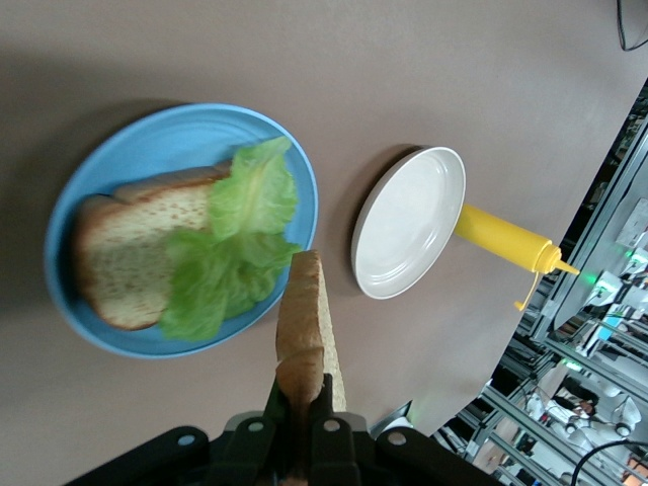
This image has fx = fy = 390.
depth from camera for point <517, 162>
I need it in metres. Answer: 0.669 m.
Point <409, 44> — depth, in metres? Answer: 0.369 m.
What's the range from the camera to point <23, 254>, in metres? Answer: 0.235 m.
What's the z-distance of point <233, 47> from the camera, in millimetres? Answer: 262 mm.
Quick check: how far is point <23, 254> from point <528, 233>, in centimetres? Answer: 54.0 cm.
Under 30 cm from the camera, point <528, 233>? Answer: No.
